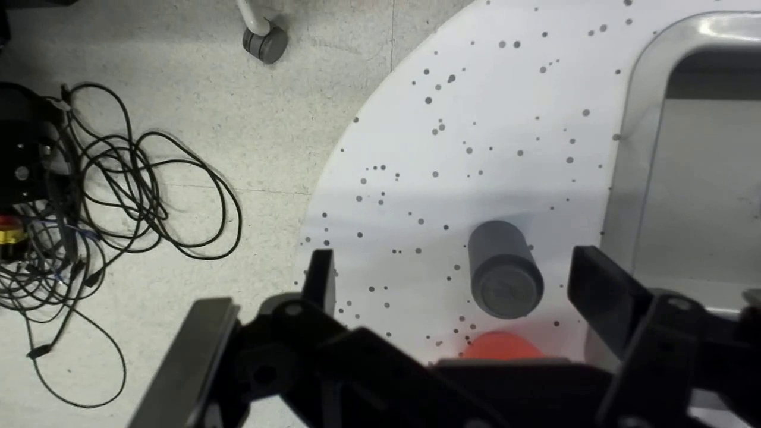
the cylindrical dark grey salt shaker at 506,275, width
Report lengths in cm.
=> Looks like 2.5 cm.
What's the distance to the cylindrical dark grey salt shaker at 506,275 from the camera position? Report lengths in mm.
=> 166 mm from the camera.
